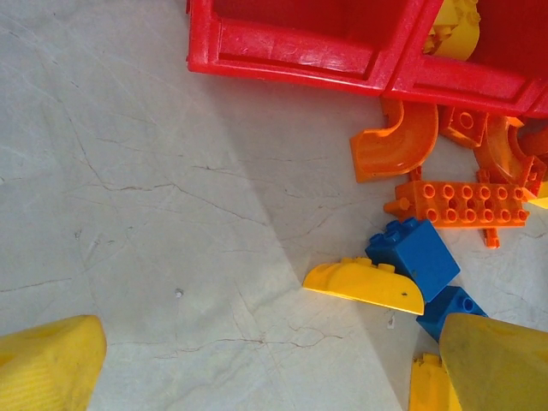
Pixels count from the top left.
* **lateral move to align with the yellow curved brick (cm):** 5.0 to the right
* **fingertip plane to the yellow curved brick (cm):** 7.7
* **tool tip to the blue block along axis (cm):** 9.6
